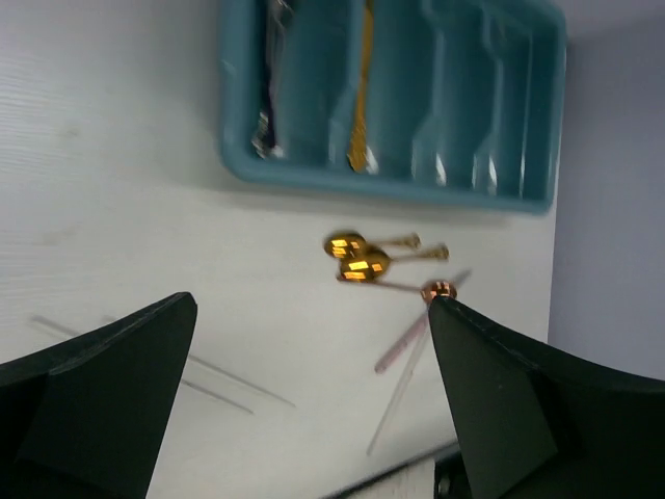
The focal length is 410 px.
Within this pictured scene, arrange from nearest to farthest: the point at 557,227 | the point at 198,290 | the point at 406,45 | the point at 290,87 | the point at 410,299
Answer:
the point at 198,290, the point at 290,87, the point at 406,45, the point at 410,299, the point at 557,227

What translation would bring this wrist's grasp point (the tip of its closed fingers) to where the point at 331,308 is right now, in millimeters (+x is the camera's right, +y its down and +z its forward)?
(10, 46, 344)

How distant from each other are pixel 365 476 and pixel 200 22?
0.572m

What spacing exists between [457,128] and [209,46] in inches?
13.60

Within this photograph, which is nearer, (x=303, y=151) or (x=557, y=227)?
(x=303, y=151)

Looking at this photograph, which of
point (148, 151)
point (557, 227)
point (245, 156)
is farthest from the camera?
point (557, 227)

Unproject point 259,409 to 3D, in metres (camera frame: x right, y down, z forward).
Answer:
(-0.076, 0.169, 0.446)

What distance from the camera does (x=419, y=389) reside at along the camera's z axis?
1.954 feet

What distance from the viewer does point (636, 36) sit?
714mm

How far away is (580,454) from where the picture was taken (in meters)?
0.064

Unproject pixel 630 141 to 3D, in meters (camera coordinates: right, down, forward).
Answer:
(0.547, -0.207, 0.727)

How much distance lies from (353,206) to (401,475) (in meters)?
0.398

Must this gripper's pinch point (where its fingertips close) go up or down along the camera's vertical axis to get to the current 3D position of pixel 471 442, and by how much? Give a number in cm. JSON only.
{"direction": "down", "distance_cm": 3.4}

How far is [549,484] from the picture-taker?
7.5cm

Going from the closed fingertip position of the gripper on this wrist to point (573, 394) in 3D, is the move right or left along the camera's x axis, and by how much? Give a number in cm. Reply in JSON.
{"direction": "right", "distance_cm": 4.5}

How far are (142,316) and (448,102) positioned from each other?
549 millimetres

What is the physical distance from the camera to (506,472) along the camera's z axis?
8.9cm

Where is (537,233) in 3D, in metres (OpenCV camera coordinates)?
(0.393, -0.043, 0.759)

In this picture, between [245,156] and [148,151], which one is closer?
[245,156]

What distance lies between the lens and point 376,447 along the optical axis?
554 millimetres

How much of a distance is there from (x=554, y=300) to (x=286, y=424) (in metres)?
0.653

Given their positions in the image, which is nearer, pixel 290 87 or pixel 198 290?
pixel 198 290

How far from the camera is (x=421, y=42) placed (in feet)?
1.541

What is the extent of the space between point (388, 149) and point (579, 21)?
52.0 cm

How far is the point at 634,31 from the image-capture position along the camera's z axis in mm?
716

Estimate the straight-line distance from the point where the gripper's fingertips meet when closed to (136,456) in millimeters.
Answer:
72

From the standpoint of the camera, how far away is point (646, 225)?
0.715m
